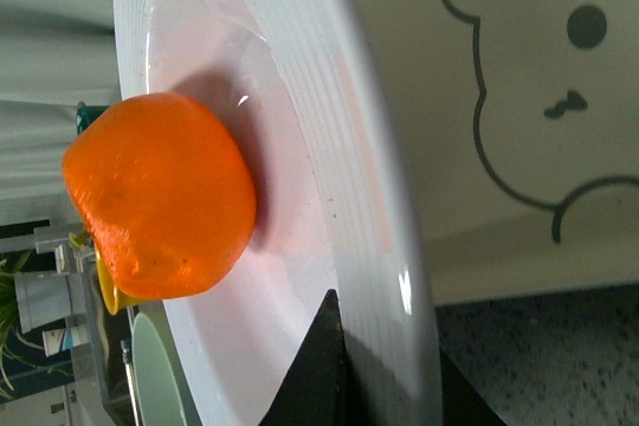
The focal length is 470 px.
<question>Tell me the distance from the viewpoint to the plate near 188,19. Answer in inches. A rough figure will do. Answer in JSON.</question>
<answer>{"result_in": 6}</answer>
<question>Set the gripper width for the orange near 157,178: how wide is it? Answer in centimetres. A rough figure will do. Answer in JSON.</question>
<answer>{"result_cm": 5}</answer>
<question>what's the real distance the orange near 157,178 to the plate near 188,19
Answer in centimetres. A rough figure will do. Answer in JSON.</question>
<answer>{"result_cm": 6}</answer>
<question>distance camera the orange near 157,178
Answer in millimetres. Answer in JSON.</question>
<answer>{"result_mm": 141}</answer>
